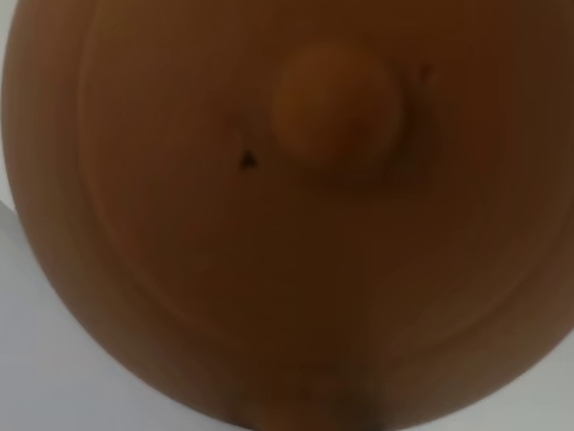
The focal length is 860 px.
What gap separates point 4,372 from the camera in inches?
14.32

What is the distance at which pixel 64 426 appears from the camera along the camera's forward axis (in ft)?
1.224

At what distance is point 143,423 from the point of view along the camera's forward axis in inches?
15.04

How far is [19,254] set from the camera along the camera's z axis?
13.98 inches

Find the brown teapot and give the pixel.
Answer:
(325,156)

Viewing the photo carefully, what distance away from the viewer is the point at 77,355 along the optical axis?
369 millimetres

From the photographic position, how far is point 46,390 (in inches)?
14.51
